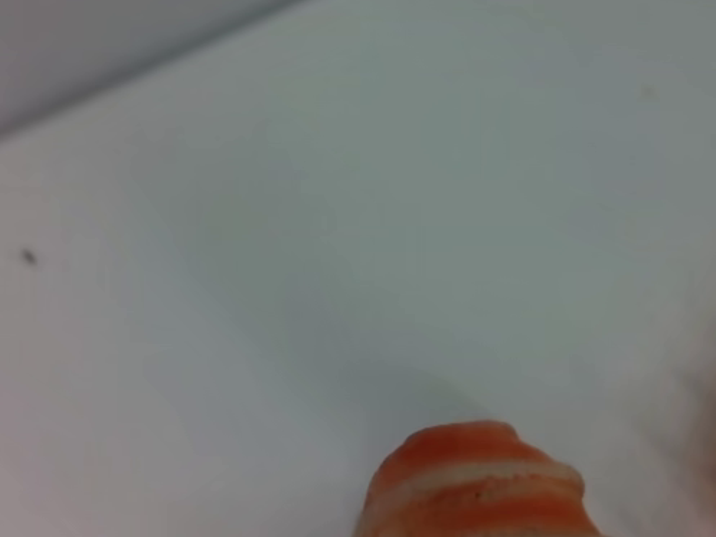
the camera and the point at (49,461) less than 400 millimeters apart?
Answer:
Yes
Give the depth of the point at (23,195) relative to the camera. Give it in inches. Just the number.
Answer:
12.7
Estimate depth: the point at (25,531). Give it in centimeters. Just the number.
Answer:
24.7
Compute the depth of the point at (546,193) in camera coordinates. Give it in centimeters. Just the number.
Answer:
35.6
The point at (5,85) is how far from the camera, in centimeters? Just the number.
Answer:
33.3
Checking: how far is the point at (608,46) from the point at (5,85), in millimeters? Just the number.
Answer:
274
